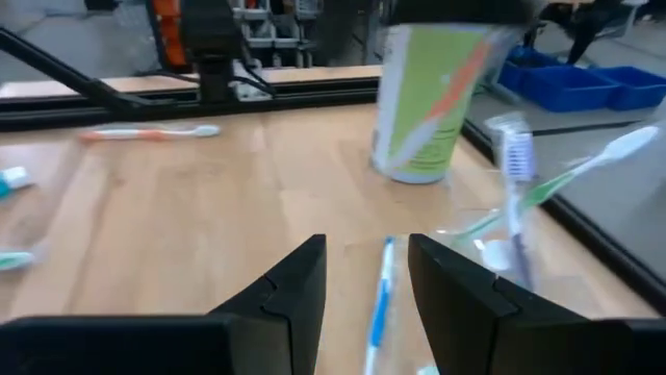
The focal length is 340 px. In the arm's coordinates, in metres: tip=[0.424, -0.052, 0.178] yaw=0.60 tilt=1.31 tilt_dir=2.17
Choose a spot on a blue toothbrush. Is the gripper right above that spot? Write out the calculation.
Blue toothbrush: pixel (380, 297)
Spot straight below the gripper: below the picture
Error right in the picture ~ 0.033 m
Error up in the picture ~ 0.105 m
Picture right, in the arm's axes = (cos(yaw), sin(yaw)) = (cos(0.60), sin(0.60)) = (0.825, 0.565)
Picture up, in the arm's axes = (-sin(yaw), cos(yaw)) = (-0.565, 0.825)
Move = error right * picture right + error up * picture up = 0.033 * (0.825, 0.565) + 0.105 * (-0.565, 0.825) = (-0.032, 0.105) m
Goal = tip + move = (0.424, -0.052) + (-0.032, 0.105) = (0.392, 0.053) m
Distance to move = sqrt((-0.032)**2 + 0.105**2) = 0.110 m
Lined up (within 0.02 m)? 0.110 >= 0.02, so no
